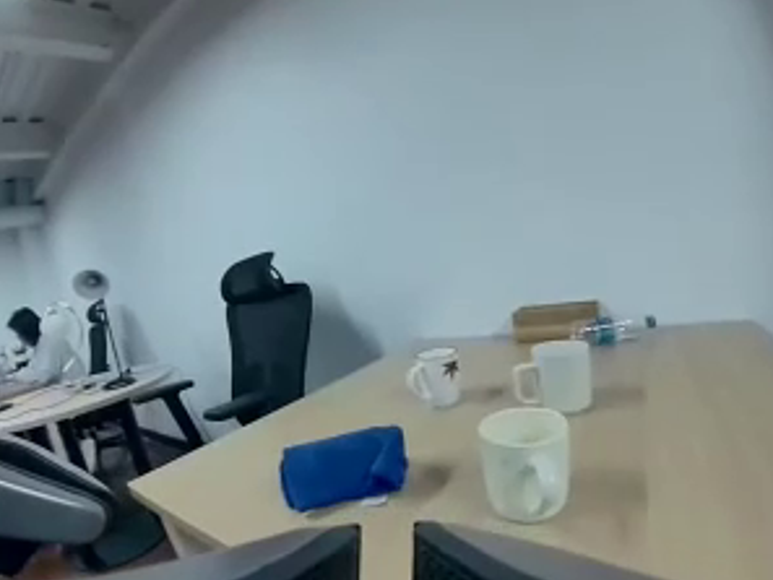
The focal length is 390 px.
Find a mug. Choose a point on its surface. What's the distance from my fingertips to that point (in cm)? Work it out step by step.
Where the fingertips would meet: pixel (371, 519), depth ≈ 10.7 cm
Mug: pixel (521, 459), depth ≈ 33.2 cm
Forward = object depth - fingertip depth = 33.2 - 10.7 = 22.5 cm
Right of the fingertips ≈ 11.9 cm
Down from the fingertips ≈ 5.8 cm
Straight-line distance = √(forward² + right² + down²) = √(22.5² + 11.9² + 5.8²) = 26.1 cm
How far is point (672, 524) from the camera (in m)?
0.288
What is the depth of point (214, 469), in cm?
57.7
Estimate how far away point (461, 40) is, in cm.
100.5
